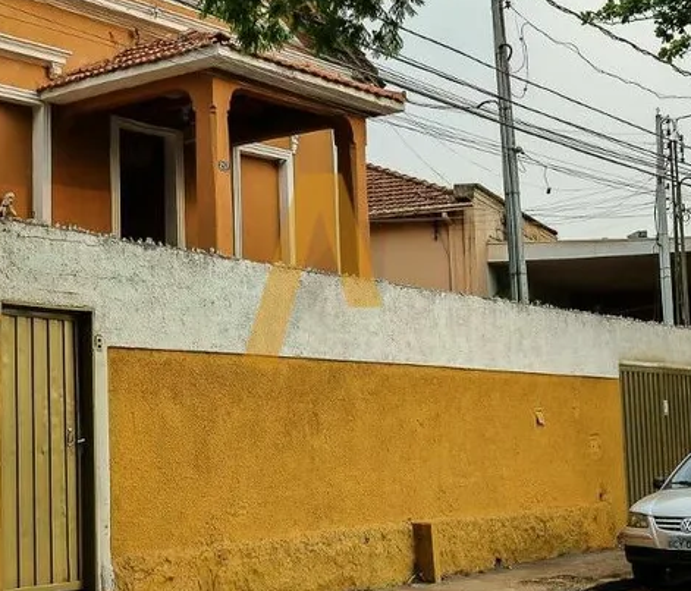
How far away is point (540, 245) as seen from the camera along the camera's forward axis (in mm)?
28820

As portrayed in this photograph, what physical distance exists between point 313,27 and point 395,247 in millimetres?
19630

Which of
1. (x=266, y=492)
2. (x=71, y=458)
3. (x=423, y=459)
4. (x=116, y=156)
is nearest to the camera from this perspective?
(x=71, y=458)

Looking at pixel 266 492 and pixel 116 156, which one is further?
pixel 116 156

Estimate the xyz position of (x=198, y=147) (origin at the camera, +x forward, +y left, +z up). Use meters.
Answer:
(14.24, 1.62, 1.64)

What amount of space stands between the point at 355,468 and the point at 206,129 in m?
4.31

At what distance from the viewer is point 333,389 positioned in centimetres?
1212

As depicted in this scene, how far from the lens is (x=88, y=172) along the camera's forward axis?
16.0 meters

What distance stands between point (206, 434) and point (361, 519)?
2.35 m

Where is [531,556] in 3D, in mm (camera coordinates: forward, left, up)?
(14895, -2125, -2980)

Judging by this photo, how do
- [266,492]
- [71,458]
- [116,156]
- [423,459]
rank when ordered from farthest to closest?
[116,156], [423,459], [266,492], [71,458]

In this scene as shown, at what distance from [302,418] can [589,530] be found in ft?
19.3

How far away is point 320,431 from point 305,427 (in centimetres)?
23

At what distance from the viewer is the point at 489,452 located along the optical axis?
47.0 ft

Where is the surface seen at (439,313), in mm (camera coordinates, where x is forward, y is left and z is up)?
(13788, -996, -186)

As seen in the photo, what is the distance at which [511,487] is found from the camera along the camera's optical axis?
14640 millimetres

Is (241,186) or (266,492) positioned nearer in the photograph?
(266,492)

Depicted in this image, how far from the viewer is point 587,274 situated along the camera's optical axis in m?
31.9

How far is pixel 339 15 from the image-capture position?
357 inches

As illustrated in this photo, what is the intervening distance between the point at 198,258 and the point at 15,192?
528cm

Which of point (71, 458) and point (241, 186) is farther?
point (241, 186)

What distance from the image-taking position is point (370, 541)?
40.3 feet

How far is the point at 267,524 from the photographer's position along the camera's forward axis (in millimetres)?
11104
